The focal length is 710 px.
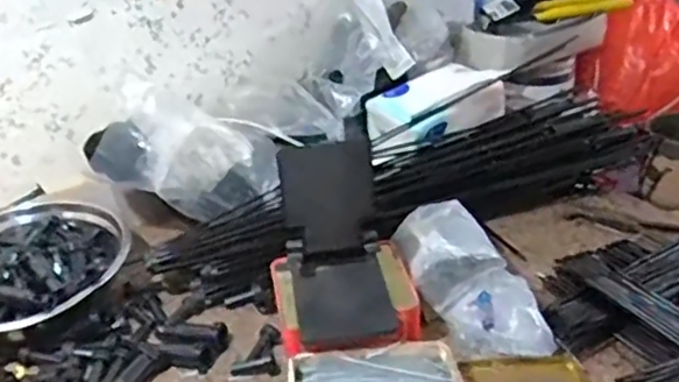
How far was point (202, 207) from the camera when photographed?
2.502ft

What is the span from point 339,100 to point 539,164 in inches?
9.69

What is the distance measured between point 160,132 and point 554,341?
432 mm

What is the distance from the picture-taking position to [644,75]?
0.98 m

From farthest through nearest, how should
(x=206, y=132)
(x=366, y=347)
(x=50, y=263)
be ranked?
(x=206, y=132), (x=50, y=263), (x=366, y=347)

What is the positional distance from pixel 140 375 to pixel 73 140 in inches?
12.83

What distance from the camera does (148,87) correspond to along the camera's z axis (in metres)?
0.73

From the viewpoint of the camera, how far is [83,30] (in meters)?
0.77

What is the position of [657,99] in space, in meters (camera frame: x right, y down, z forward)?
(0.444, -0.129, 1.004)

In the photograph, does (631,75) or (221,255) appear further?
(631,75)

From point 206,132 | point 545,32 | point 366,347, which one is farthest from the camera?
point 545,32

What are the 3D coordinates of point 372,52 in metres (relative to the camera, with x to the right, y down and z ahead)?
(0.039, -0.168, 0.860)

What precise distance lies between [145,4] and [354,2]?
28.0cm

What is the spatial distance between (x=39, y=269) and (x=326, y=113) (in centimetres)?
36.7

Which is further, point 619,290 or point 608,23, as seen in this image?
point 608,23

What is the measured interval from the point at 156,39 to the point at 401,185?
0.33 m

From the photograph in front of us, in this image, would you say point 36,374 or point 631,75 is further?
point 631,75

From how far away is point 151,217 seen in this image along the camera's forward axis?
0.86 m

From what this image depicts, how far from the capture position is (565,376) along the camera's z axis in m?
0.59

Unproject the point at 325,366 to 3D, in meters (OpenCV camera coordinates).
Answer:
(-0.012, 0.139, 0.569)

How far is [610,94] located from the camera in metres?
1.02

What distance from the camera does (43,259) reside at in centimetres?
66.5

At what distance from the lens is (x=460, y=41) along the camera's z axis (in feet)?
3.02
